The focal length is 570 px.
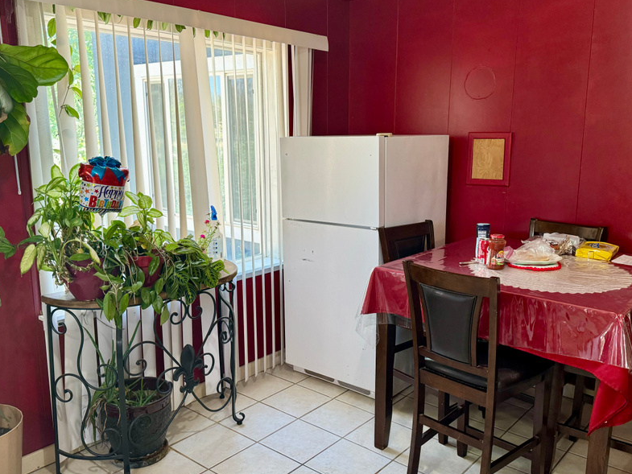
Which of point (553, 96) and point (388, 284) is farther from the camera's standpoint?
point (553, 96)

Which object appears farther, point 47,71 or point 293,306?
point 293,306

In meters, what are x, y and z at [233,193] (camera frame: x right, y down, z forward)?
(-0.46, -0.24, 3.19)

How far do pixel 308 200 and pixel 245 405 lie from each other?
119 cm

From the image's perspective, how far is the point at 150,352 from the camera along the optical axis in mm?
2840

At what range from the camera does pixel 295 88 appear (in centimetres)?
341

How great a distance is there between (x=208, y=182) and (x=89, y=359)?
3.48 feet

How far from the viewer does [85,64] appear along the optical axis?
245 cm

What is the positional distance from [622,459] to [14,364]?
108 inches

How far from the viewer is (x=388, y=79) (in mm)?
3668

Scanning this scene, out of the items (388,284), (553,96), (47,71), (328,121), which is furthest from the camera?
(328,121)

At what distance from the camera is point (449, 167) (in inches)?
136

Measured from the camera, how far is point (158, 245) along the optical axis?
96.7 inches

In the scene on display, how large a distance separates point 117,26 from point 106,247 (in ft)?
3.34

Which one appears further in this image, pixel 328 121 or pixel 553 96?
pixel 328 121

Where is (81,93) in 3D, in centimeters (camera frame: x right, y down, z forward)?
(-100, -61, 246)

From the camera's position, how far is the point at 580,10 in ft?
9.41

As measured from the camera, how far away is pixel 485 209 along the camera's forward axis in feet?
10.9

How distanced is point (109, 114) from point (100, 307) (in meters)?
0.90

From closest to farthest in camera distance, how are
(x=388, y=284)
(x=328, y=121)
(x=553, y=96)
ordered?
1. (x=388, y=284)
2. (x=553, y=96)
3. (x=328, y=121)

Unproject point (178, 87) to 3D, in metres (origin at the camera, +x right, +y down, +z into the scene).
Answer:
(-0.67, -0.73, 2.81)

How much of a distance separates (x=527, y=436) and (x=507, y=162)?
4.83ft

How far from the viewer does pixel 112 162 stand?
226 centimetres
